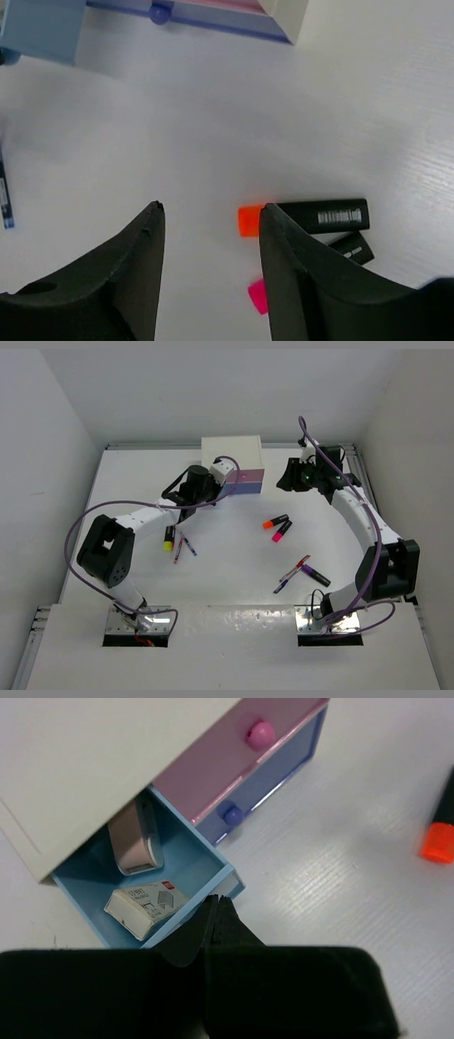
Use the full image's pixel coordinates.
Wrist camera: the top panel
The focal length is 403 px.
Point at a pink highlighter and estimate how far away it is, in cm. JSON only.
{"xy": [255, 295], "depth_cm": 33.6}
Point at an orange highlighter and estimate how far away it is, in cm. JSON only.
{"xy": [304, 215], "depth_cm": 32.0}
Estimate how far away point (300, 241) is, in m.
0.103
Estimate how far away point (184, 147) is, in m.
0.376
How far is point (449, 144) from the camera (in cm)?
29.5
